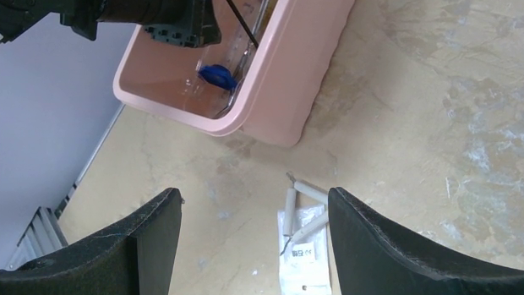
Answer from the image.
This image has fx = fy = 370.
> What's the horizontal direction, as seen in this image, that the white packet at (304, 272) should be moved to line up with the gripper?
left
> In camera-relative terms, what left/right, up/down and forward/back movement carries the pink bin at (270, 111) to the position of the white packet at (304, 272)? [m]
0.038 right, 0.168 down, 0.034 forward
